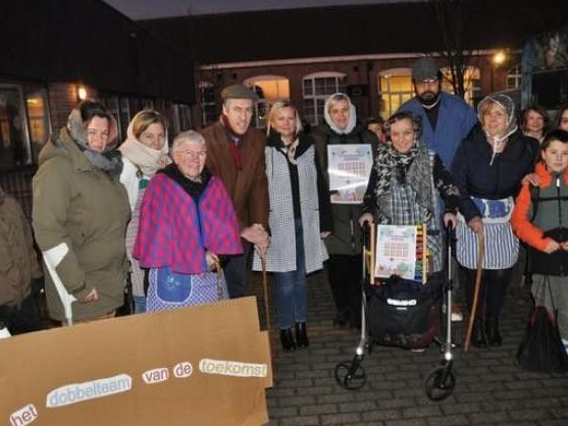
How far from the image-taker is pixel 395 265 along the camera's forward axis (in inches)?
154

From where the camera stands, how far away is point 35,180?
10.7 ft

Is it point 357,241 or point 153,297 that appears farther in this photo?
point 357,241

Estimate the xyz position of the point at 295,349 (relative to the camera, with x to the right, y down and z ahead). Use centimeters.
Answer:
(10, 125, 485)

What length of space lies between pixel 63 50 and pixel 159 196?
8.29 metres

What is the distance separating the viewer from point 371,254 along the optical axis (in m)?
4.01

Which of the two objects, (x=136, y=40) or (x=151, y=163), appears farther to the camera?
(x=136, y=40)

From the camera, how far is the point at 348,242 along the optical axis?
495 centimetres

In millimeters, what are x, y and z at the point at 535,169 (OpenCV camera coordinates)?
(1984, -341, 4207)

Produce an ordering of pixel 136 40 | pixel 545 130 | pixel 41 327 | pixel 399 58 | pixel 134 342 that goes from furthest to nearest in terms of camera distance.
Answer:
pixel 399 58, pixel 136 40, pixel 545 130, pixel 41 327, pixel 134 342

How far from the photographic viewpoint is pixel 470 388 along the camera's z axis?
3994 millimetres

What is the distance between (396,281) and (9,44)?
7.39m

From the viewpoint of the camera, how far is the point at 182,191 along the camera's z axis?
343 cm

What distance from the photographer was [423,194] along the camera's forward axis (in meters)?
4.21

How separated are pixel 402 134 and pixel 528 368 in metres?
2.09

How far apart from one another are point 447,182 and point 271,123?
1.54 metres

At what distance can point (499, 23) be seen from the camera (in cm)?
1756

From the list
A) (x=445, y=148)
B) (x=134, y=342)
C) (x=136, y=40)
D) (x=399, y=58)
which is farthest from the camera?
(x=399, y=58)

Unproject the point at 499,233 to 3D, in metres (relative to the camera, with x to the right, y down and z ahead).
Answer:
(1.79, 0.17, 4.43)

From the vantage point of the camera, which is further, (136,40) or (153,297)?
(136,40)

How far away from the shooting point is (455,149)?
487 centimetres

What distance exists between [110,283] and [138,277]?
2.14ft

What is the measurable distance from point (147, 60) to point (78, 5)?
6.19m
